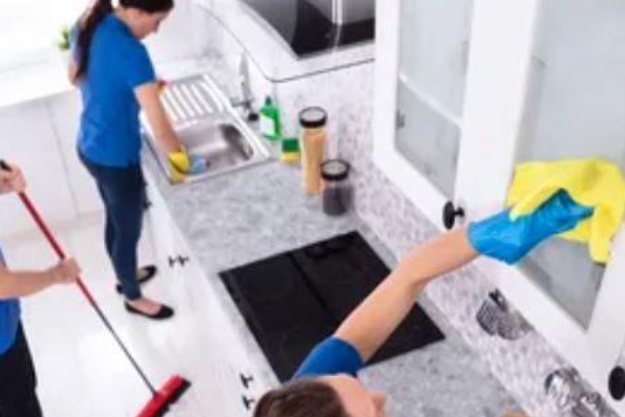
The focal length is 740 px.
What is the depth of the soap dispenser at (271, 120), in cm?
300.4
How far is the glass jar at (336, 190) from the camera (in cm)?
252.3
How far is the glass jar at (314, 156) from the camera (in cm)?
255.7
